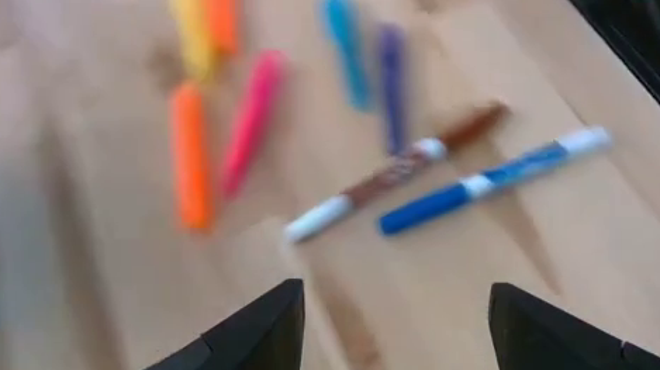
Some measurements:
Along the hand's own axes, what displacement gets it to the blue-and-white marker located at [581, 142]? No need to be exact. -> Approximately 11 cm right, 1 cm up and 16 cm forward.
